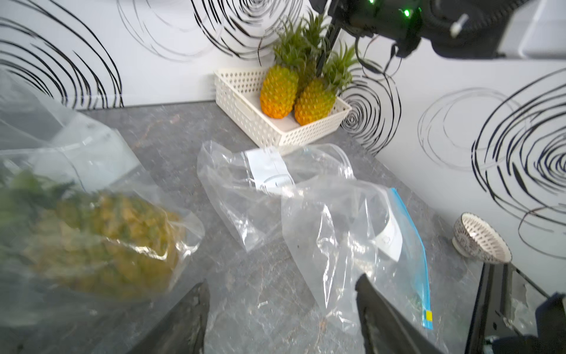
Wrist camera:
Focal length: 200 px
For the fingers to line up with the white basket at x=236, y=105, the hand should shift 10 centimeters left.
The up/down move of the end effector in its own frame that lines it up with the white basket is 2 centimeters up.
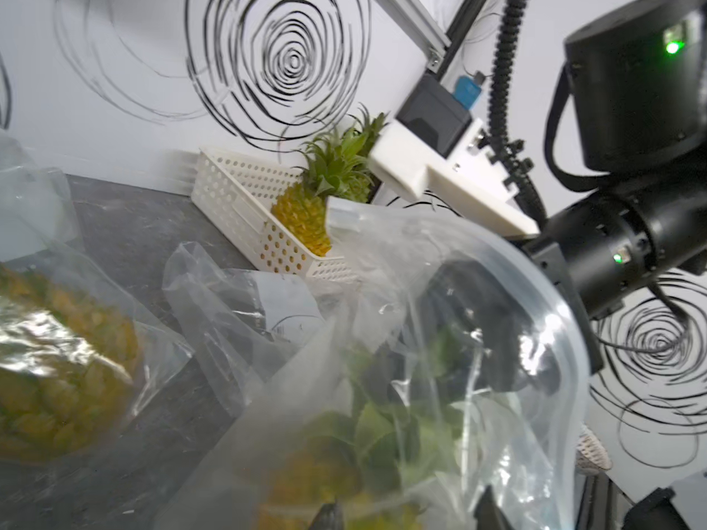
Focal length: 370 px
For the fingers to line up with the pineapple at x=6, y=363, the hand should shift 20 centimeters left.
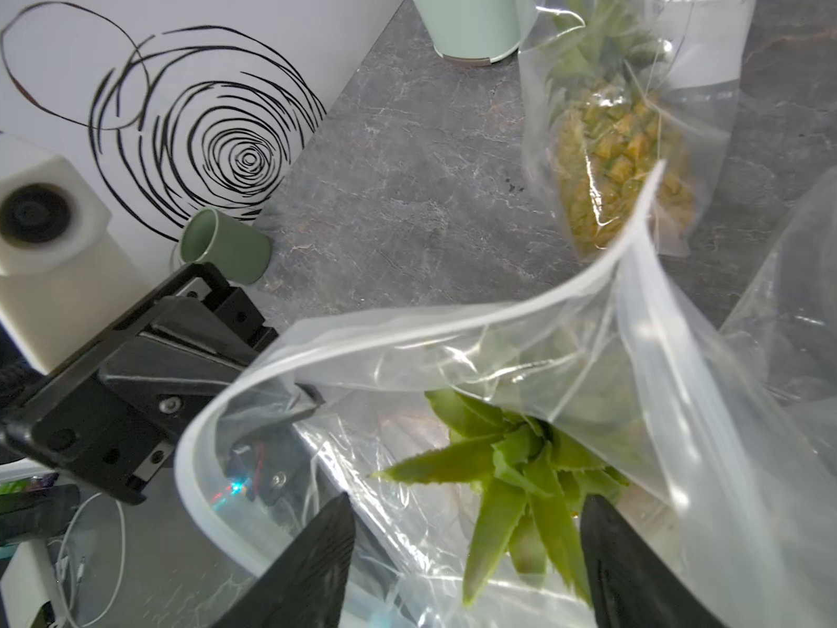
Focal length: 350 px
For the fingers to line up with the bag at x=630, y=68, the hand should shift 11 centimeters right.
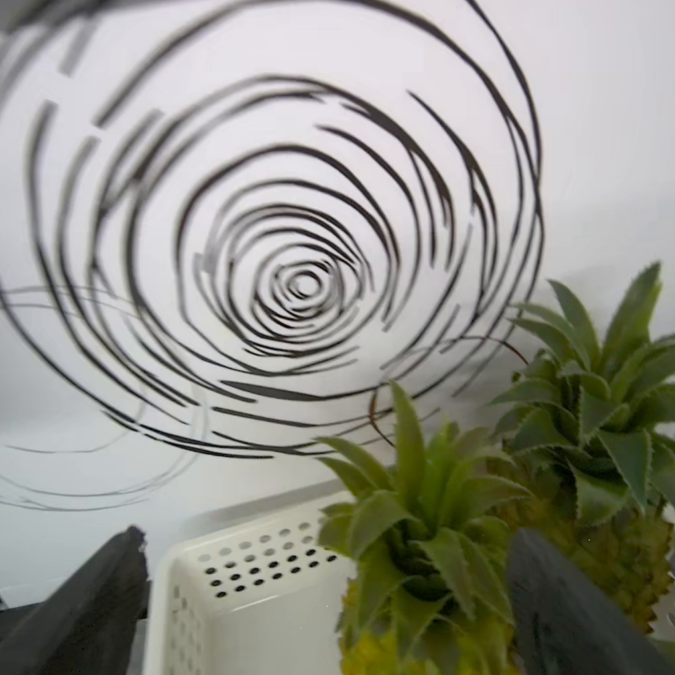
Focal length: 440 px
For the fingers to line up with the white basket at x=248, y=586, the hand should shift 6 centimeters left.
